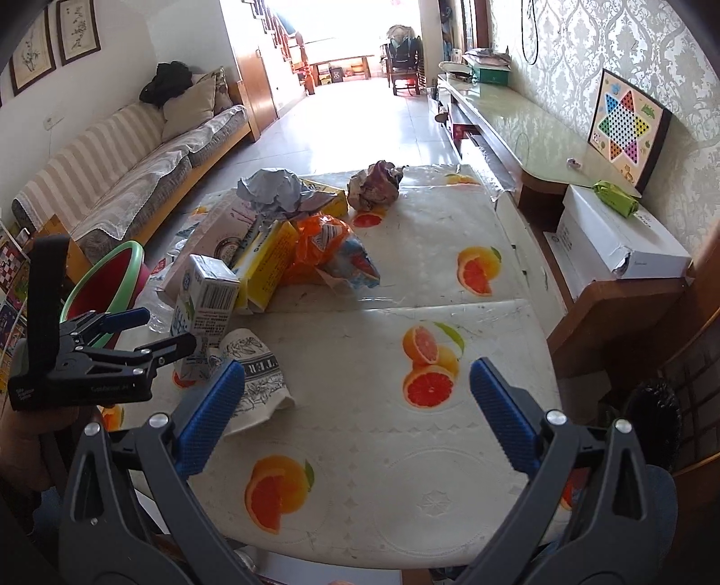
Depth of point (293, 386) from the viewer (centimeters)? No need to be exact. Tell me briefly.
Relative to the camera, point (293, 386) sits at a depth of 22 centimeters.
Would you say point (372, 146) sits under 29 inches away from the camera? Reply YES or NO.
NO
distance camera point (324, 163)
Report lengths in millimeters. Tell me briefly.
Point (324, 163) sits 1492 millimeters from the camera.
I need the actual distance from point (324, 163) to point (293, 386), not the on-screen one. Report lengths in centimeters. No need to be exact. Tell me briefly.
The segment joining point (324, 163) and point (293, 386) has a length of 149 centimeters.
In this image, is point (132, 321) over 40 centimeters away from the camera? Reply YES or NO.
NO
